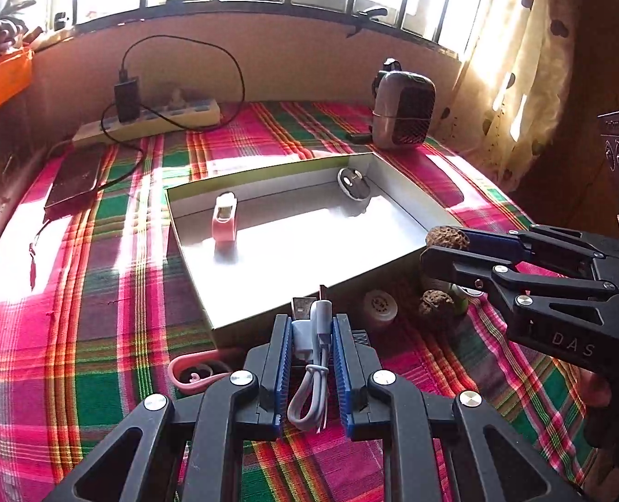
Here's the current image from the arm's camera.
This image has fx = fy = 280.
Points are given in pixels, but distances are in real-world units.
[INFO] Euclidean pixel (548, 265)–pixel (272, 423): 0.178 meters
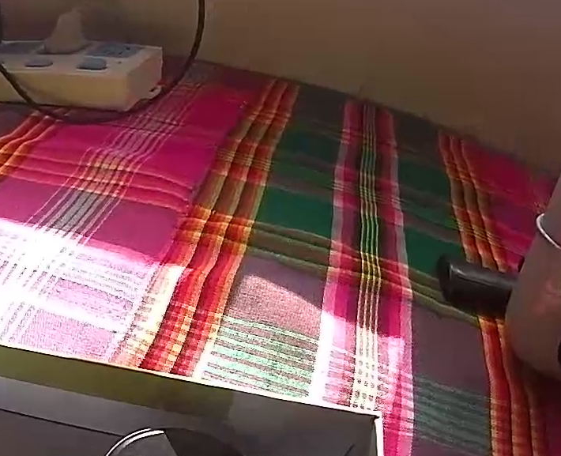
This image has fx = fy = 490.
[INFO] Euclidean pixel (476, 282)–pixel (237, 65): 0.274 meters
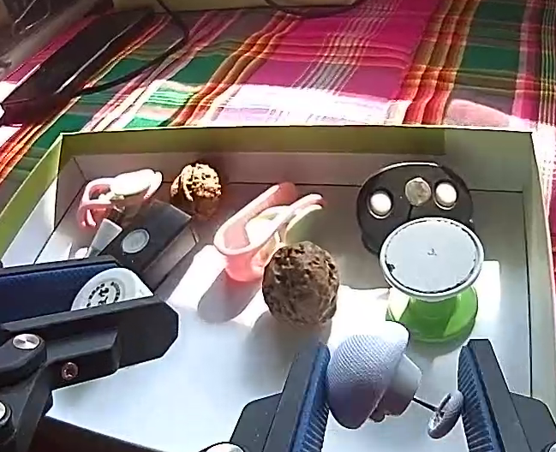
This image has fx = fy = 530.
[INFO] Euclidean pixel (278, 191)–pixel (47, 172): 0.133 meters
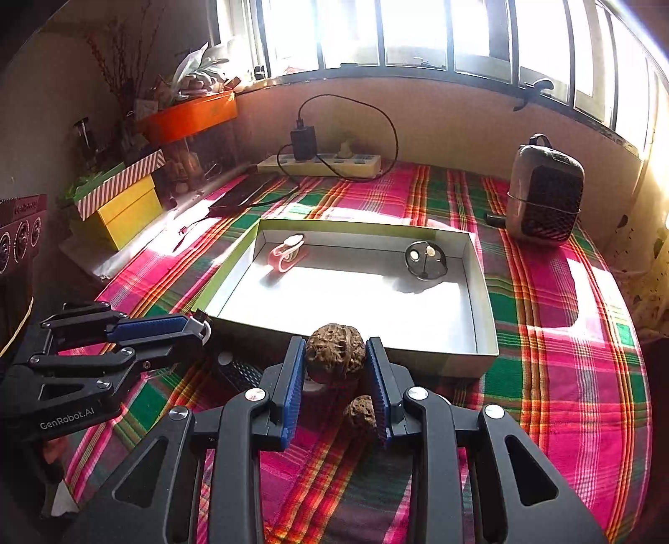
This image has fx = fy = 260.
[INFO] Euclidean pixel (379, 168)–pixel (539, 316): 0.388 meters
